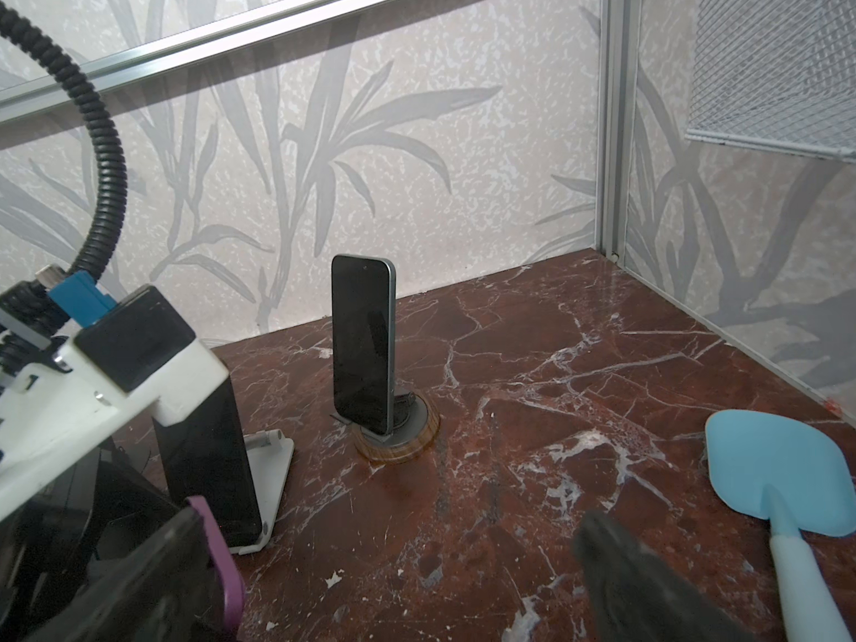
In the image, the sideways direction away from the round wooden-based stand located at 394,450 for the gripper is left.
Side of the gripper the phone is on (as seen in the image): left
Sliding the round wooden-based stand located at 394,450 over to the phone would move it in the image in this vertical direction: up.
